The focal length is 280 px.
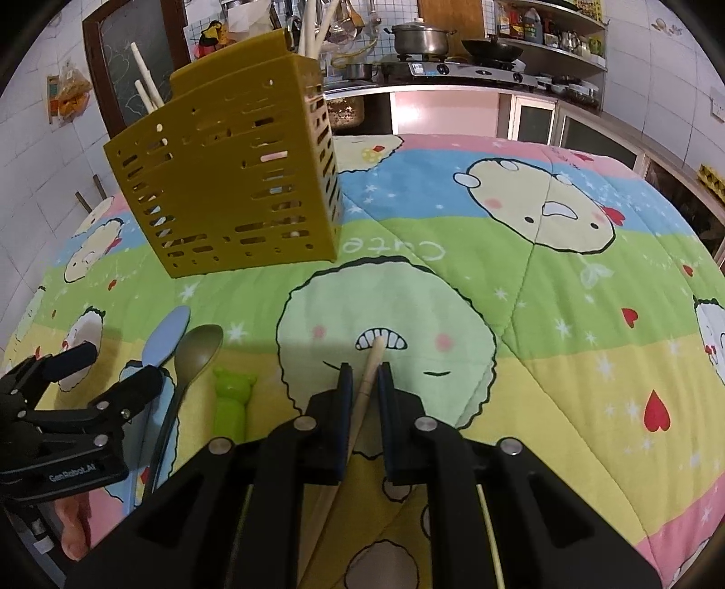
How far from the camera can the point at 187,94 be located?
3.84 inches

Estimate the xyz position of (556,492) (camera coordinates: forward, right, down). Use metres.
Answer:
(0.043, 0.047, 0.048)

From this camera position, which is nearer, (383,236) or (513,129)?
(383,236)

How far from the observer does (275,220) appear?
16.1 cm

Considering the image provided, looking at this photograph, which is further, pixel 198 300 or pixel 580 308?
pixel 198 300

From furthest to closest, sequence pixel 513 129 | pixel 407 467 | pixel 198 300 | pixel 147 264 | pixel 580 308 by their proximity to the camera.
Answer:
pixel 513 129 → pixel 147 264 → pixel 198 300 → pixel 580 308 → pixel 407 467

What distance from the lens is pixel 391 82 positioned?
0.847 meters

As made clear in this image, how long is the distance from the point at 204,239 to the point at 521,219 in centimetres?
23.3

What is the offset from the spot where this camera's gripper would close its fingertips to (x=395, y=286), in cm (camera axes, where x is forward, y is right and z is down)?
(2.9, 1.7, -4.3)

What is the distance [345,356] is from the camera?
5.25 inches

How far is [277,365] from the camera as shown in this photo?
0.134 m

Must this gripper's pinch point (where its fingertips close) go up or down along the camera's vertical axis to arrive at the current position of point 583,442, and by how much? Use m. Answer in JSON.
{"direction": "down", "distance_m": 0.030}

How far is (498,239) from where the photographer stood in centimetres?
17.3

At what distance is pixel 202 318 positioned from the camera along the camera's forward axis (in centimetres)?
16.1

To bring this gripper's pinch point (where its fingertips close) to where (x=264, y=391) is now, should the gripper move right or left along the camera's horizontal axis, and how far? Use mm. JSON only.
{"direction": "left", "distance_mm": 50}

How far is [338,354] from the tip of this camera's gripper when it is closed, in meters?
0.017

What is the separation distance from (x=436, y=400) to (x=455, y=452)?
0.174 ft

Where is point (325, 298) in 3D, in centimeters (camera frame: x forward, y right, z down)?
(15.8, -2.2, 0.1)

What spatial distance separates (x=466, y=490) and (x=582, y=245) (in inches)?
7.58

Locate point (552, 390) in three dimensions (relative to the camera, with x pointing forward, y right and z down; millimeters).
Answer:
(106, 90, 44)

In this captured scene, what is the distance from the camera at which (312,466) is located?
0.063 m

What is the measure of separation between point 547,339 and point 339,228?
0.495ft

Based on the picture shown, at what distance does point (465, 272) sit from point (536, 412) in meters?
0.090

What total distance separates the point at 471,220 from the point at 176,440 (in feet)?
0.773

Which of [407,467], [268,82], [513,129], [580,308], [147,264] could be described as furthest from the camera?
[513,129]

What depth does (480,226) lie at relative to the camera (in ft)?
0.602

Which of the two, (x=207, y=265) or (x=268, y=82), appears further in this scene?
(x=207, y=265)
